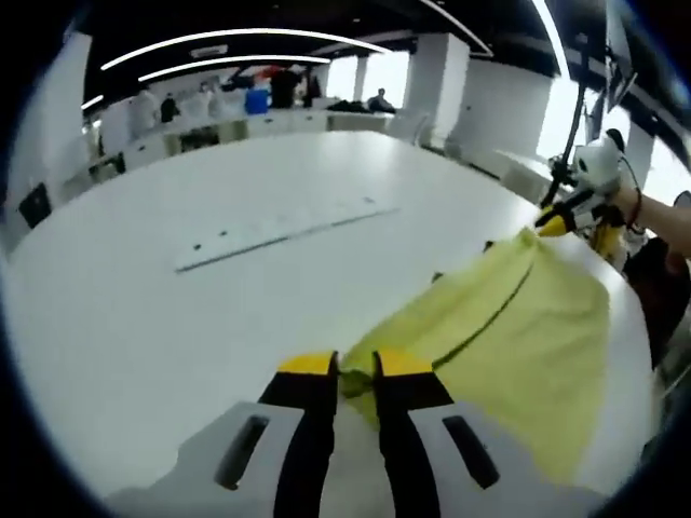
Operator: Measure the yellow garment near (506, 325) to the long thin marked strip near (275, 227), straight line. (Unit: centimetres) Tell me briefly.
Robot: Best guess: 25 cm.
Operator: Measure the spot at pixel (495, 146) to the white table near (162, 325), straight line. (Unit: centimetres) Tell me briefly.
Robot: Best guess: 503 cm.
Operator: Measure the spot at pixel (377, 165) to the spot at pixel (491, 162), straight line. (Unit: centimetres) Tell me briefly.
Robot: Best guess: 459 cm.
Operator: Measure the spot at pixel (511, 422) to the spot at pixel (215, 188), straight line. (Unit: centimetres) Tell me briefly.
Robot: Best guess: 45 cm.
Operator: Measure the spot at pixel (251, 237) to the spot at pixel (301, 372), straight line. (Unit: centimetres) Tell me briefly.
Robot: Best guess: 17 cm.
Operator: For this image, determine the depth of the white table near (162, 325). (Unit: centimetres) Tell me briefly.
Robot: 12 cm, roughly.
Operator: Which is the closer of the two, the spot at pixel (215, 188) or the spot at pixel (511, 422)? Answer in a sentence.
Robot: The spot at pixel (511, 422) is nearer the lens.
